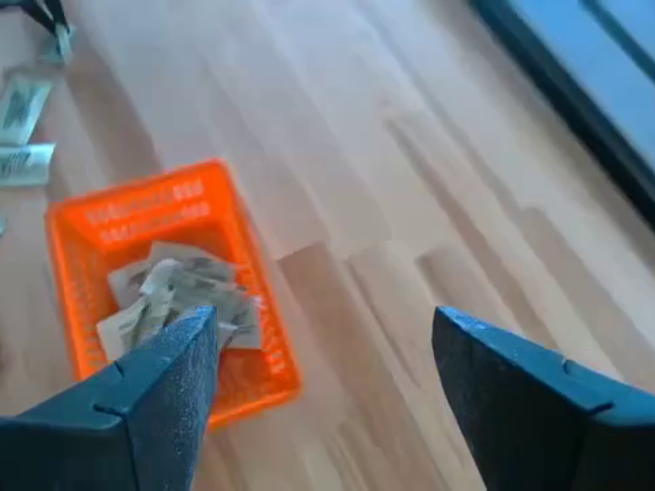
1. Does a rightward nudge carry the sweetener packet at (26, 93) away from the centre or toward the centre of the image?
Toward the centre.
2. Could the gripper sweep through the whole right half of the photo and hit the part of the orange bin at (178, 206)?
No.
